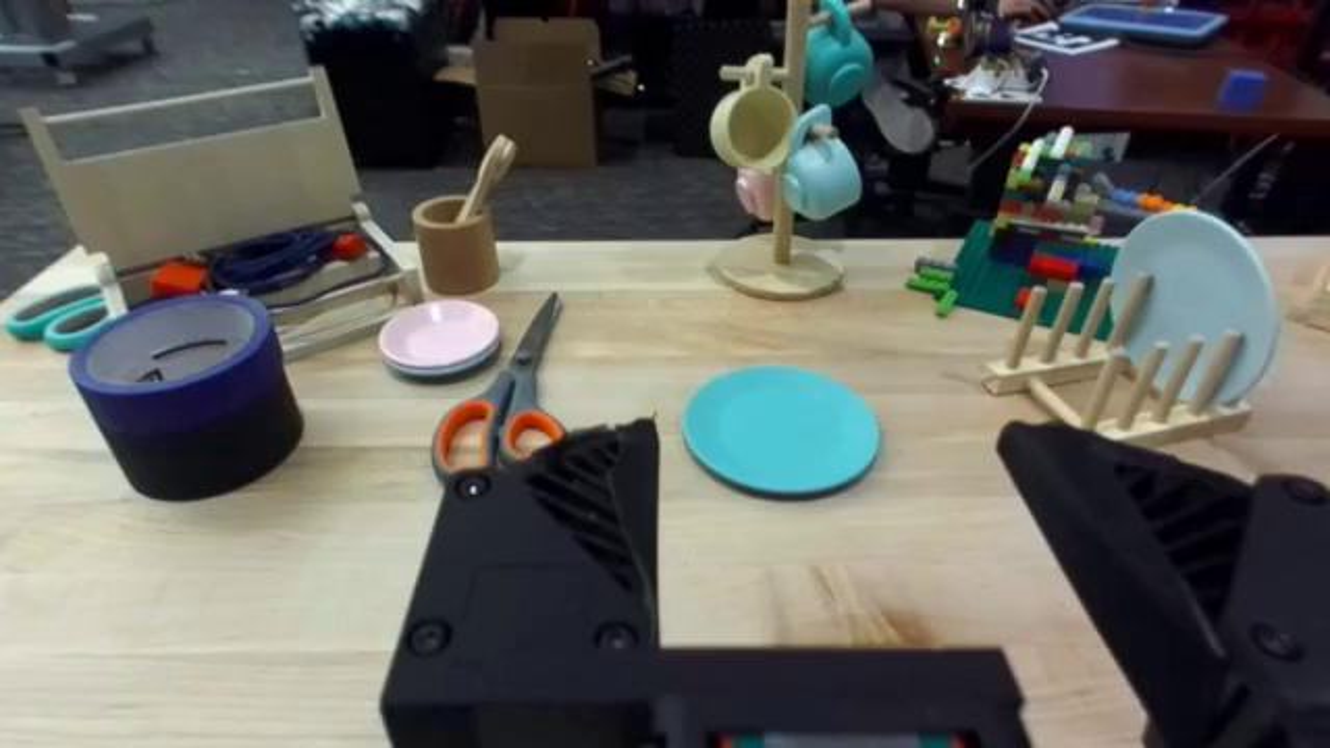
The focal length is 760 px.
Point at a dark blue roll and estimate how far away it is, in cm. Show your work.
Location: (177, 372)
Edges: (151, 303), (234, 487)
Size in the image = sqrt((234 - 151)^2 + (487 - 303)^2) = 202 px
Actual size ≈ 11.4 cm
Depth = focal length * actual size / size in the image = 760 * 11.4 / 202 = 42.9 cm
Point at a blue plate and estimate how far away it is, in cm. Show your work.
Location: (782, 437)
Edges: (684, 431), (878, 431)
Size in the image = 878 - 684 = 194 px
Actual size ≈ 11.3 cm
Depth = focal length * actual size / size in the image = 760 * 11.3 / 194 = 44.3 cm
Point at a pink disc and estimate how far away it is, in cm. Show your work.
Location: (441, 333)
Edges: (381, 333), (497, 333)
Size in the image = 497 - 381 = 116 px
Actual size ≈ 7.9 cm
Depth = focal length * actual size / size in the image = 760 * 7.9 / 116 = 51.8 cm
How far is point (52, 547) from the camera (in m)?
0.383
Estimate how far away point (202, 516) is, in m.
0.400
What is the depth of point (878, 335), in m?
0.540
